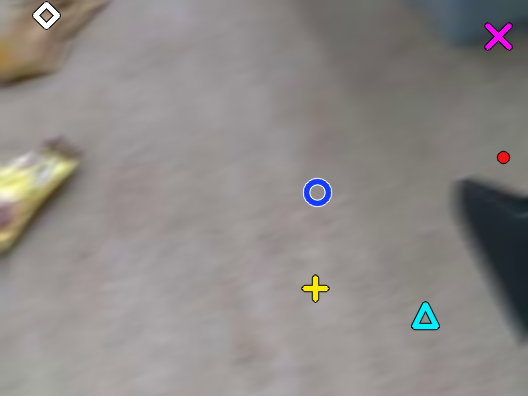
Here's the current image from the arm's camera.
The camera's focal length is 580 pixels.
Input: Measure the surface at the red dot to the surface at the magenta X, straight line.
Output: 12.9 centimetres
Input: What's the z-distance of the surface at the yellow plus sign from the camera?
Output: 50.1 centimetres
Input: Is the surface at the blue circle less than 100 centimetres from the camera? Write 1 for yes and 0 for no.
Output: 1
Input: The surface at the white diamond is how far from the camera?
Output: 68.2 centimetres
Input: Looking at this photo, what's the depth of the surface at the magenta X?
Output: 63.1 centimetres
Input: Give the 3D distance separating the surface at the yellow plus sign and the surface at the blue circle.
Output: 8.0 centimetres
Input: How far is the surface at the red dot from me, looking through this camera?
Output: 55.2 centimetres
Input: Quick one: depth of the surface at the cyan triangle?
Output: 48.2 centimetres
